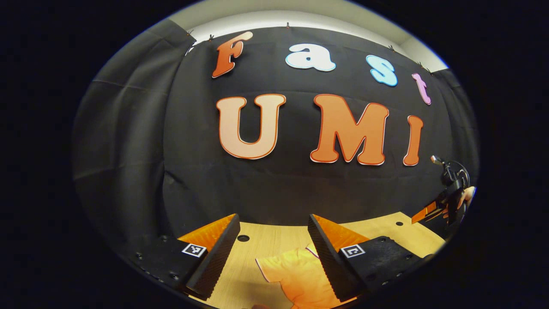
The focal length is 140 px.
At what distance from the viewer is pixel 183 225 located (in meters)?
0.552

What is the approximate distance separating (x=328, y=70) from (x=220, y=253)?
2.414 feet

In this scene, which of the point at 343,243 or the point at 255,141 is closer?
the point at 343,243

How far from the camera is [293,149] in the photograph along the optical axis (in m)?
0.573

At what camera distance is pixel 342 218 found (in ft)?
2.017

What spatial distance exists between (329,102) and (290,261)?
2.370 ft

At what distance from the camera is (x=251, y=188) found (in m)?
0.634

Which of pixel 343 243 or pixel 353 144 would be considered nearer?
pixel 343 243

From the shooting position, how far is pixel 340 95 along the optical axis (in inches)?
19.47

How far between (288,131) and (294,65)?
37.1cm

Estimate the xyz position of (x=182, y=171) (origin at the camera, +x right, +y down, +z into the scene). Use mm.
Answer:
(-460, 77, 567)

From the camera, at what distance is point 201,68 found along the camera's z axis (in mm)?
556

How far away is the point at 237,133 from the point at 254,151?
0.405 feet

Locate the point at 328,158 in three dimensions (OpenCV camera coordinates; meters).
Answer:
(0.230, 0.004, 0.553)

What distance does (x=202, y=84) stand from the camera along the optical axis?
0.577 meters

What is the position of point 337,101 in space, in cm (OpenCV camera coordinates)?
(26.8, -27.0, 49.5)

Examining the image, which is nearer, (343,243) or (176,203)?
(343,243)

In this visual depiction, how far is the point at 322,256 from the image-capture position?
79 millimetres

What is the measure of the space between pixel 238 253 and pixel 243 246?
0.049 m

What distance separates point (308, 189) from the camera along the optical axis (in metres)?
0.600

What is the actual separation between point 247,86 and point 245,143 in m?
0.304
